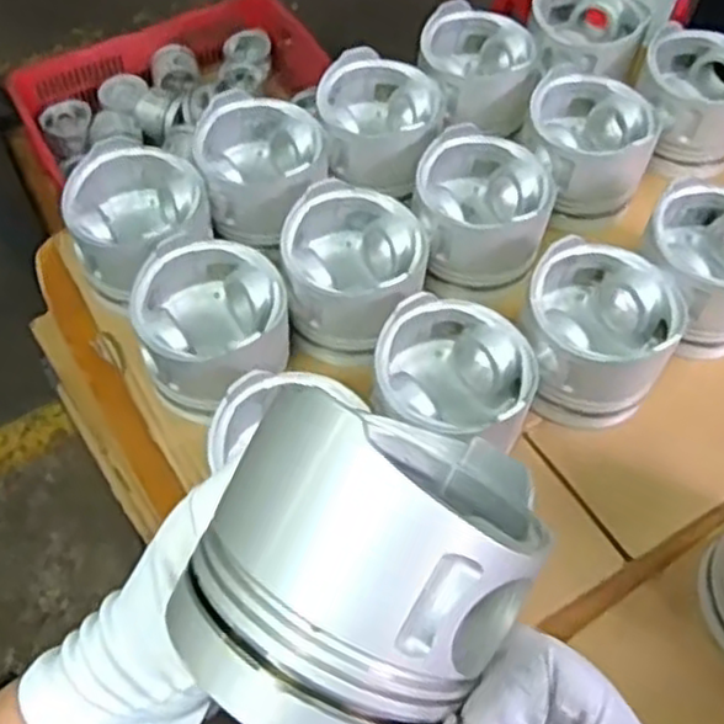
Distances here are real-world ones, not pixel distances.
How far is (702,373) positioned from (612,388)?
111mm

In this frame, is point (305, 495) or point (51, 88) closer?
point (305, 495)

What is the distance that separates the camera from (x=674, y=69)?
0.78 meters

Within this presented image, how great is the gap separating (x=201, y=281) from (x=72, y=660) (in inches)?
13.47

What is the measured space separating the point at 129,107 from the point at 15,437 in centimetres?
69.9

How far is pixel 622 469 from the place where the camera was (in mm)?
610

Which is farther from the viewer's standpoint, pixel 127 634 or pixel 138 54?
pixel 138 54

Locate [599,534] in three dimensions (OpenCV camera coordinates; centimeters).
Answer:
(15.8, 11.5, 58.0)

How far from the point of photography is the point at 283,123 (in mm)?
671

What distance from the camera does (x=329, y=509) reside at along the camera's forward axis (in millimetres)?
264

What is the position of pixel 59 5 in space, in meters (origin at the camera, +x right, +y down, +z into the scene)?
(-0.839, -0.989, 2.351)

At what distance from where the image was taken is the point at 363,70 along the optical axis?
72.7 centimetres

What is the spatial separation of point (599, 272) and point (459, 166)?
0.460ft

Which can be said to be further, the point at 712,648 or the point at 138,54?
the point at 138,54

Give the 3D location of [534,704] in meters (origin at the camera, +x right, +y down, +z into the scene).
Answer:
(0.052, 0.103, 0.260)

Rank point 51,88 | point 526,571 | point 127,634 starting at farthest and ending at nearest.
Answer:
point 51,88
point 127,634
point 526,571

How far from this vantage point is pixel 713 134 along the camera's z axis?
2.387ft

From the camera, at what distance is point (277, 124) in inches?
27.00

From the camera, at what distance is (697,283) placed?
60.0 cm

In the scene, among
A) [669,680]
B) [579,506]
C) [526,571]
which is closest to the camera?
[526,571]

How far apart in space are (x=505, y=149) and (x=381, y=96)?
138mm

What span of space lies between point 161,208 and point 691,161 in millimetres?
461

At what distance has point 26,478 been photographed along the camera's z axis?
1621 mm
